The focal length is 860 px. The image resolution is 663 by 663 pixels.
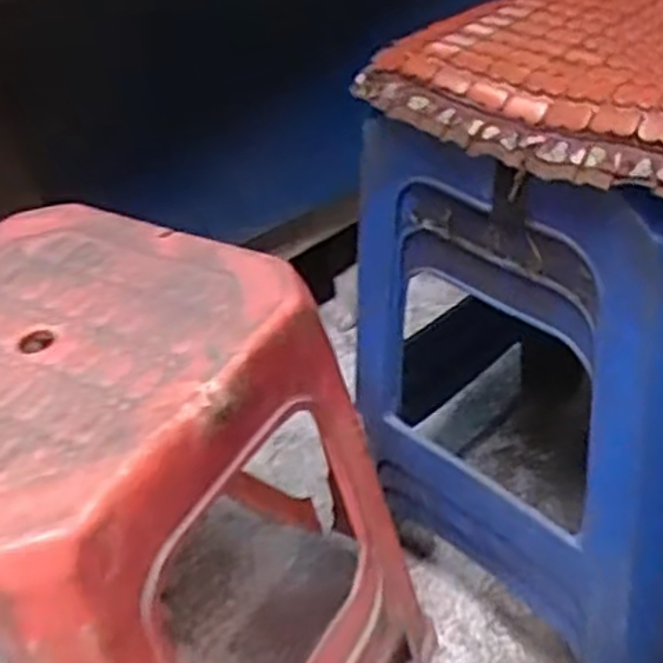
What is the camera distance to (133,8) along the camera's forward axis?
2.678 feet

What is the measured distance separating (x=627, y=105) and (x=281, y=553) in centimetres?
59.4

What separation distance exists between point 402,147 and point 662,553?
12.95 inches

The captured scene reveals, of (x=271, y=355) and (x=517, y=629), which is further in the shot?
(x=517, y=629)

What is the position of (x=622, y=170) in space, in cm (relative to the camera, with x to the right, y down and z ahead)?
(15.3, -8.5, 44.1)

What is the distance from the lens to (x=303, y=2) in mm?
972

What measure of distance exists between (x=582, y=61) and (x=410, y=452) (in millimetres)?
353

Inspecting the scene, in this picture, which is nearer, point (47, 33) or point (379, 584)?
point (379, 584)

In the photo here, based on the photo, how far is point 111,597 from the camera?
441mm

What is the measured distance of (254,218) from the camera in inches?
40.23

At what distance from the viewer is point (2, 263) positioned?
0.59m

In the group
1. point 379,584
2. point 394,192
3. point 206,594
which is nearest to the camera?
point 394,192

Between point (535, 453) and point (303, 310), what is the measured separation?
1.635 ft

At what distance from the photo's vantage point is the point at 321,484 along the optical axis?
958mm

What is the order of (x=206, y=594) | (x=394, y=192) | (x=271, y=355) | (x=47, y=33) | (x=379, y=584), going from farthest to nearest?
(x=206, y=594)
(x=47, y=33)
(x=379, y=584)
(x=394, y=192)
(x=271, y=355)

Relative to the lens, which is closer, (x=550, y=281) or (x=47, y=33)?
(x=550, y=281)

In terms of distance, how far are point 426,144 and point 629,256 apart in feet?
0.48

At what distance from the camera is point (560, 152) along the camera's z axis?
18.19 inches

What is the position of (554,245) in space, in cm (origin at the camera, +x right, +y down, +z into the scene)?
(13.5, -5.2, 50.9)

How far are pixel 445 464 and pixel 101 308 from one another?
30.3 cm

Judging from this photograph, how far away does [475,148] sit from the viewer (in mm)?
504

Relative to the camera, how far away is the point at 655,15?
544 mm

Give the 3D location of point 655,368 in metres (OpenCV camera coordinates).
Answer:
(0.198, 0.022, 0.514)
